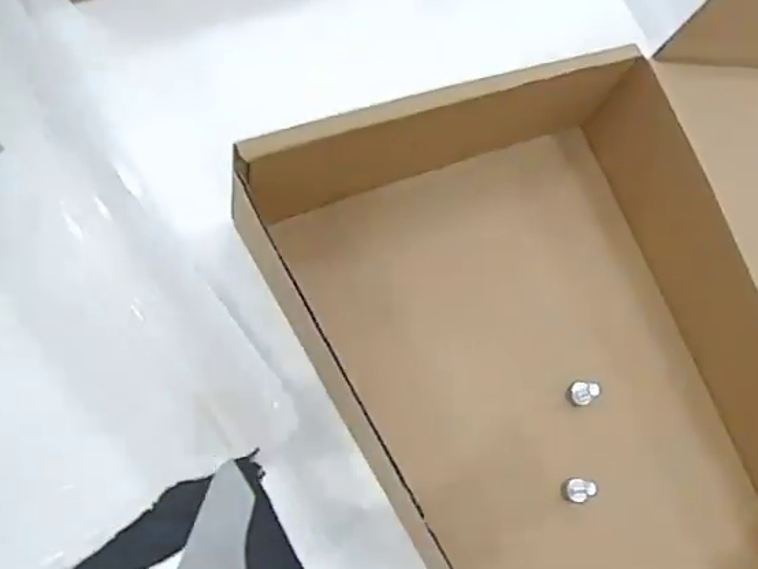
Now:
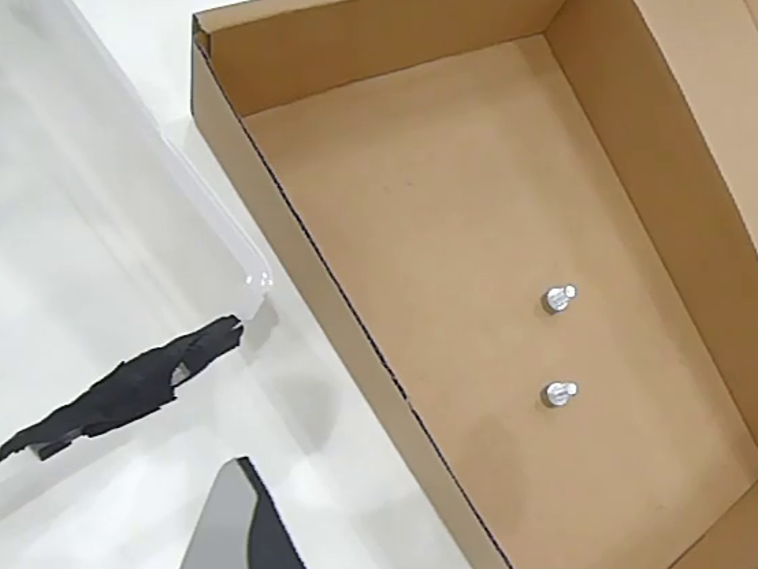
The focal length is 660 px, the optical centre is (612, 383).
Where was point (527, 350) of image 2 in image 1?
[547, 447]
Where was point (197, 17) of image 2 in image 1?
[238, 146]
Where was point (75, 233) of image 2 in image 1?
[116, 337]
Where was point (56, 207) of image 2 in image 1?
[99, 311]
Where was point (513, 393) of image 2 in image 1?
[531, 490]
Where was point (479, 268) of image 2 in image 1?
[504, 364]
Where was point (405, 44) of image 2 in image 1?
[442, 146]
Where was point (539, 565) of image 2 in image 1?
out of view
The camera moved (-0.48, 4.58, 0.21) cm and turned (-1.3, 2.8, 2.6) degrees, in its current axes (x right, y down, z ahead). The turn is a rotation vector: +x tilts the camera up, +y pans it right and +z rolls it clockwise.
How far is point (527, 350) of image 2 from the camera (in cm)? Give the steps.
Match in image 1: (547, 447)
Lens distortion: small
With the camera's turn undone = (547, 447) rotated by (1.3, -2.8, -2.6) degrees = (517, 436)
Shift in y = 436 - 350 = 86 px
Pixels from centre = 436 - 383 = 53 px
Depth = (focal length * move down - pixels from centre * move ahead) / shift = (660 * 4.58 - 53 * 0.21) / 86 = (3022.8 - 11.13) / 86 = 3011.67 / 86 = 35.0 cm
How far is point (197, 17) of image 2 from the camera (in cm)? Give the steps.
Match in image 1: (238, 146)
Lens distortion: too large to triangulate
Depth by eye ~ 23.2 cm
